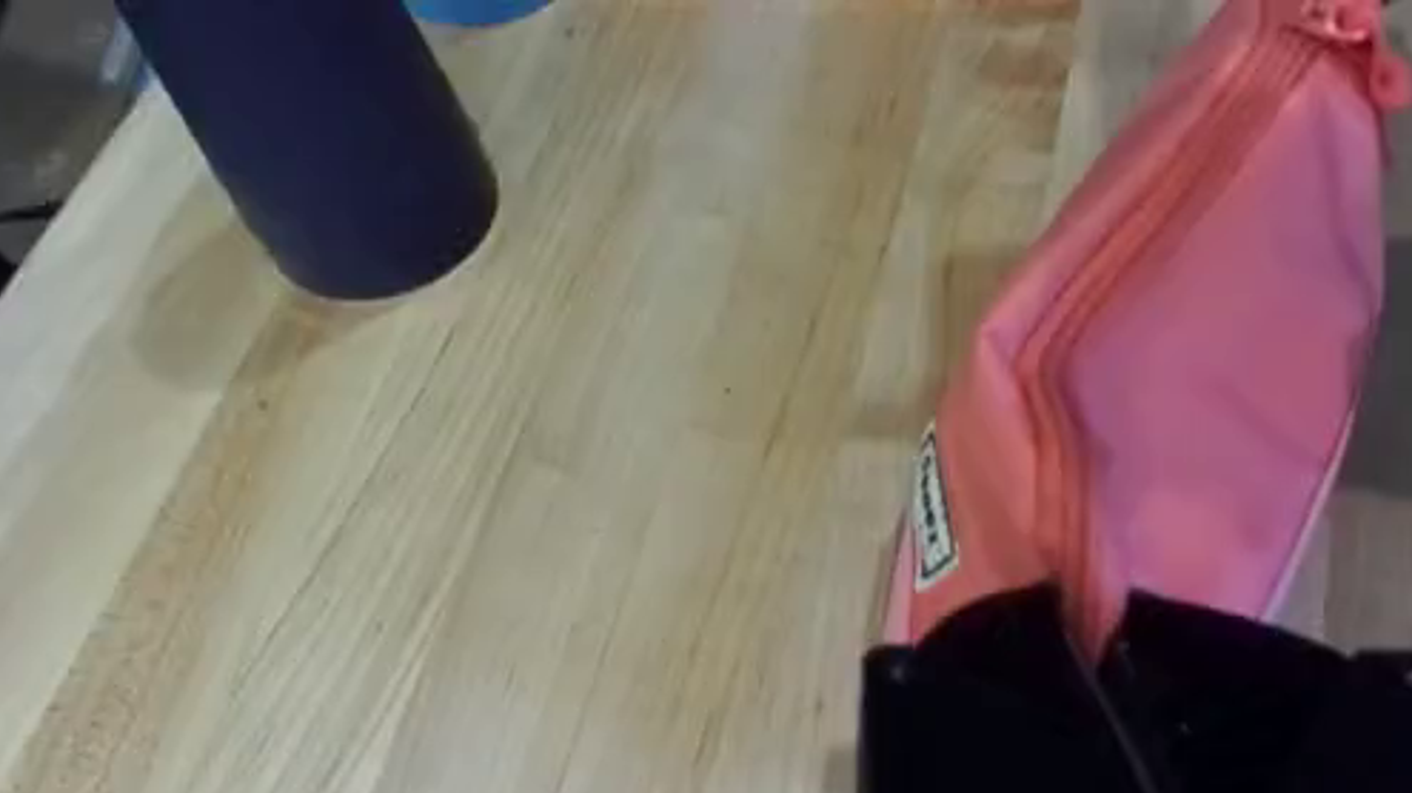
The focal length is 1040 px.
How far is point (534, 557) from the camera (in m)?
0.285
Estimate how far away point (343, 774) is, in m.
0.260
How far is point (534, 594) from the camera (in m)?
0.280
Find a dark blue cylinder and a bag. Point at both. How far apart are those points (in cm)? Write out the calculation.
Dark blue cylinder: at (315, 101), depth ≈ 27.1 cm
Bag: at (1133, 446), depth ≈ 22.3 cm
Gap in the image plane ≈ 22.1 cm
Depth gap = 27.1 − 22.3 = 4.8 cm
Distance = √(gap in the image plane² + depth gap²) = √(22.1² + 4.8²) = 22.6 cm
